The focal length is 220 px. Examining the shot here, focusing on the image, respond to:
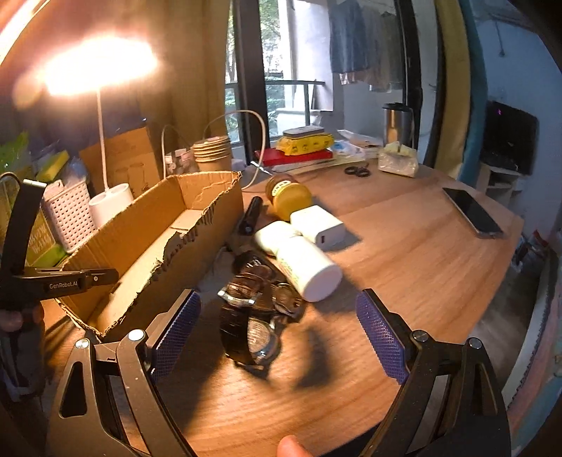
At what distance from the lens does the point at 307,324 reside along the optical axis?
0.570ft

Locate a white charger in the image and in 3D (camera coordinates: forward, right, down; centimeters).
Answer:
(318, 229), at (24.5, 4.7, -0.1)

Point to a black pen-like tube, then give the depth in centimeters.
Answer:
(251, 214), 31.1 centimeters

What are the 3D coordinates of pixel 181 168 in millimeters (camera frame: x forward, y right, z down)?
(360, -178, -113)

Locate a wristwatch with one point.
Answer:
(251, 336)

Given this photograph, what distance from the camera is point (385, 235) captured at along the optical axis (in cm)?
26.7

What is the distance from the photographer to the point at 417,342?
0.207 ft

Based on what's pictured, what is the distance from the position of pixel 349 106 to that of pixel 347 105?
3.1cm

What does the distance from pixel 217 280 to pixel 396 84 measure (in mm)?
1809

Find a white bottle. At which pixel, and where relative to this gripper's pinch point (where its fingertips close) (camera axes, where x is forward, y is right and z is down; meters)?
[302, 262], offset (0.057, 0.021, -0.008)

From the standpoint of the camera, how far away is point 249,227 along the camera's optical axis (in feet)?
0.95

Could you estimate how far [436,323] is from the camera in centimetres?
14.7

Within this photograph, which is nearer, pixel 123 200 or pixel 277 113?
pixel 123 200

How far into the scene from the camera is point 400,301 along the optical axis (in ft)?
0.58

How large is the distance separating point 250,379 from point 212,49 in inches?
23.26

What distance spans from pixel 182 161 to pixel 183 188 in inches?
2.46

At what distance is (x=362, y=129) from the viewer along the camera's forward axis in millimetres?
2210

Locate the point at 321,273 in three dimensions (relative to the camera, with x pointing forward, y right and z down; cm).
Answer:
(17.4, 3.6, 3.6)

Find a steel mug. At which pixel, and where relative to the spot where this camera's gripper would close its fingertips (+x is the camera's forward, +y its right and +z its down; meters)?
[397, 123], offset (0.342, 0.324, -0.325)

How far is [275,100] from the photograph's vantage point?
7.374ft

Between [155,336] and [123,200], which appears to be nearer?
[155,336]

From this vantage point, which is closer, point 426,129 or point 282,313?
point 282,313

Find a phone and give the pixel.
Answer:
[472, 211]
